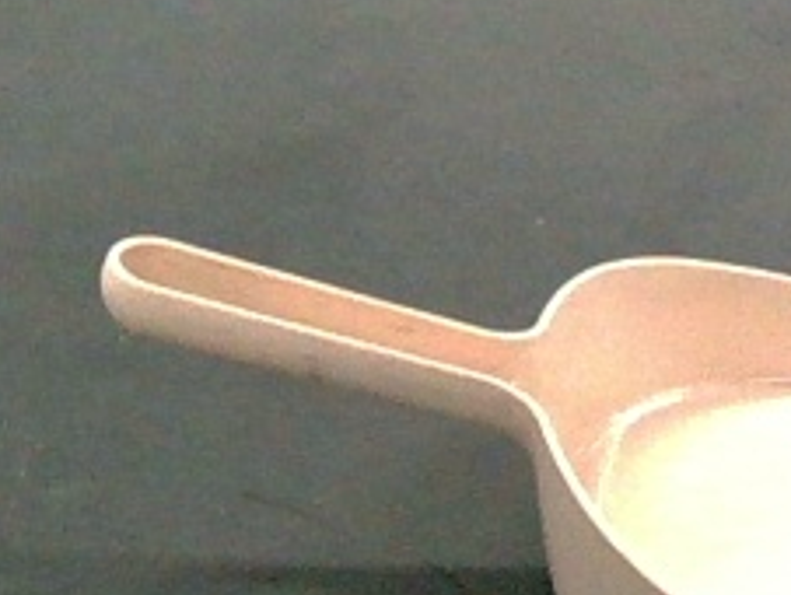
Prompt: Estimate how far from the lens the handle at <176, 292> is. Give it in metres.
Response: Approximately 0.398 m.

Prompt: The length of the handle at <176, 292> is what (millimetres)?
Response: It's about 118 mm long.

